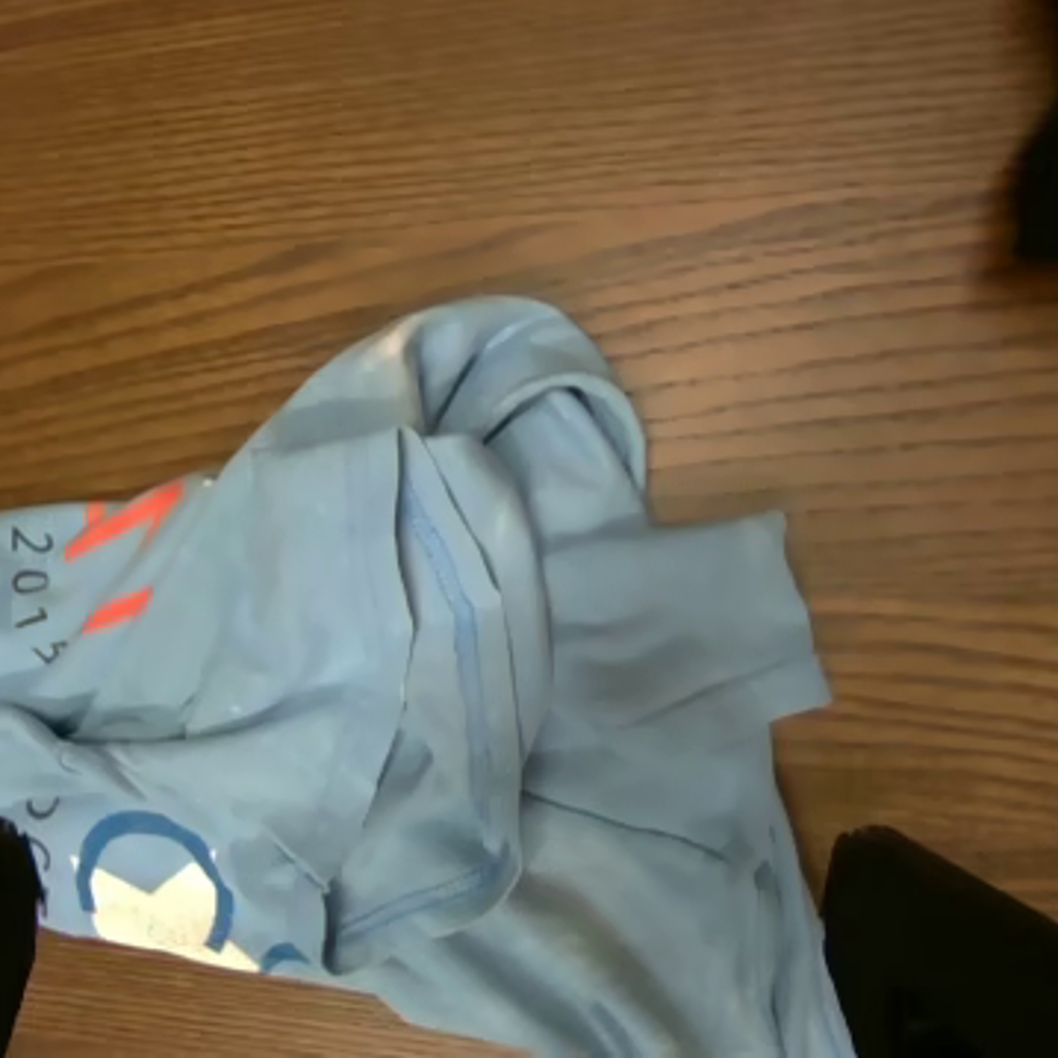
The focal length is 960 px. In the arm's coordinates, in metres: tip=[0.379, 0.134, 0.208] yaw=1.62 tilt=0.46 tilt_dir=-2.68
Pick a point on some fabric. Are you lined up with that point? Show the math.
Fabric: pixel (355, 699)
Spot straight below the gripper: (559, 634)
Gap right in the picture ≈ -0.062 m
Gap up in the picture ≈ -0.021 m
Picture right, in the arm's axes = (cos(yaw), sin(yaw)) = (cos(1.62), sin(1.62)) = (-0.049, 0.999)
Picture up, in the arm's axes = (-sin(yaw), cos(yaw)) = (-0.999, -0.049)
Move = gap right × picture right + gap up × picture up = -0.062 × (-0.049, 0.999) + (-0.021) × (-0.999, -0.049) = (0.024, -0.061) m
New position = tip + move = (0.379, 0.134) + (0.024, -0.061) = (0.403, 0.073) m
Distance to move = √(0.024² + (-0.061)²) = 0.066 m
Lined up (within 0.02 m)? 0.066 ≥ 0.02, so no
